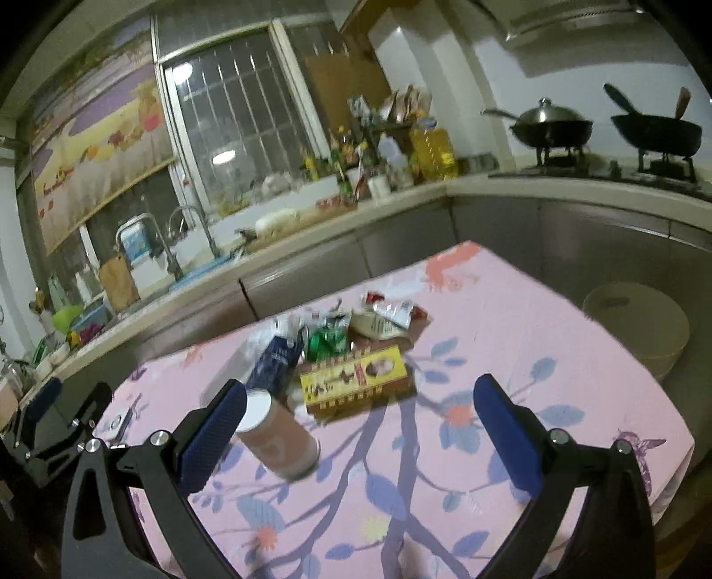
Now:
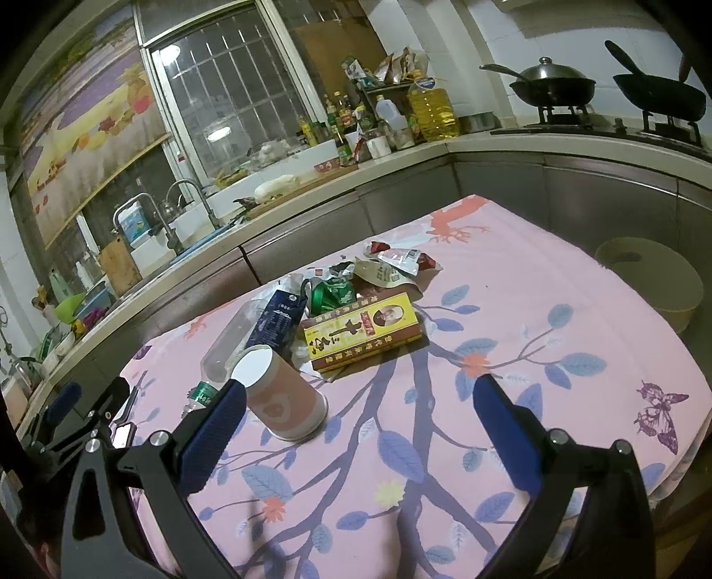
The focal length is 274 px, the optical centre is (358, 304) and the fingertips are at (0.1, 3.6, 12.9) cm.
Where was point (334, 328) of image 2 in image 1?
[328, 377]
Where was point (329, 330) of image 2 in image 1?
[324, 378]
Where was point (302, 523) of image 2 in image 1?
[293, 553]
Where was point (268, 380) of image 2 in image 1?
[266, 425]
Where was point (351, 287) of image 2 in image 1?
[346, 337]
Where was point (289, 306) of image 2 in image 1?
[286, 351]
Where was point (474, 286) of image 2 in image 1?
[462, 338]
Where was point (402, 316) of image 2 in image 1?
[393, 369]
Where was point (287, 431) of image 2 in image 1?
[281, 470]
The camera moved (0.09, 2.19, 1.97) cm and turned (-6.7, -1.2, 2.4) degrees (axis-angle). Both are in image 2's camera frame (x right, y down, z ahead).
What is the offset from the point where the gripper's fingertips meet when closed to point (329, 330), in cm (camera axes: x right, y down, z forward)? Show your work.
Same point in image 1: (324, 378)
Lens distortion: too large to triangulate
Depth ≈ 29.4 cm
Right of the camera = (x − centre x) × depth / focal length = (329 − 358) × 29.4 / 274 = -3.1 cm
Down from the camera = (y − centre y) × depth / focal length = (330 − 304) × 29.4 / 274 = 2.8 cm
Offset = (right, down, depth) − fingertips = (-3.1, 2.8, 29.4) − (0.1, 3.6, 12.9) = (-3.2, -0.8, 16.5) cm
Would the fingertips close on that exact spot? no
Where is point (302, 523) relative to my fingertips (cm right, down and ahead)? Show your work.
Same point in image 1: (293, 553)
Lens distortion: too large to triangulate
Depth ≈ 17.2 cm
Right of the camera ≈ -4.7 cm
Down from the camera ≈ 18.5 cm
Offset = (right, down, depth) − fingertips = (-4.7, 18.5, 17.2) − (0.1, 3.6, 12.9) = (-4.8, 14.9, 4.3) cm
Would the fingertips close on that exact spot? no
